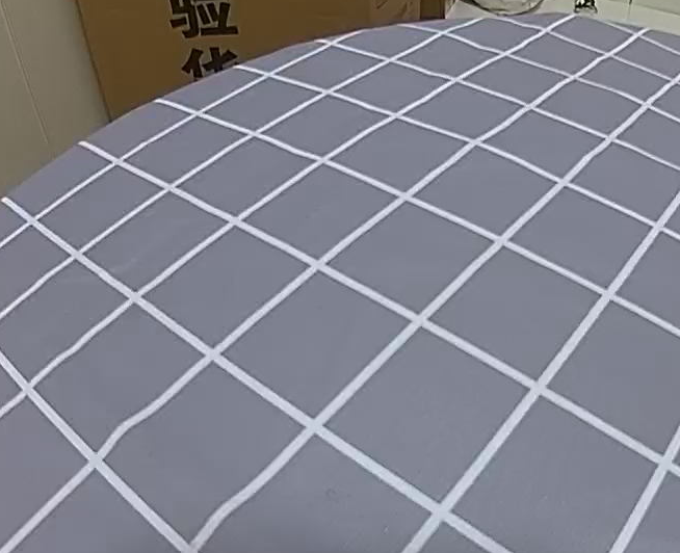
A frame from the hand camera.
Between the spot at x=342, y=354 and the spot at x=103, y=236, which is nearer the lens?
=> The spot at x=342, y=354
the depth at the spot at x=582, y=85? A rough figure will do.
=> 24 cm
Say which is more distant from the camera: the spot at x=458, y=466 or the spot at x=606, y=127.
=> The spot at x=606, y=127
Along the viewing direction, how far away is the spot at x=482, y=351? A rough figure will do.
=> 15 cm
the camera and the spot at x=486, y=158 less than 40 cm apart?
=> Yes
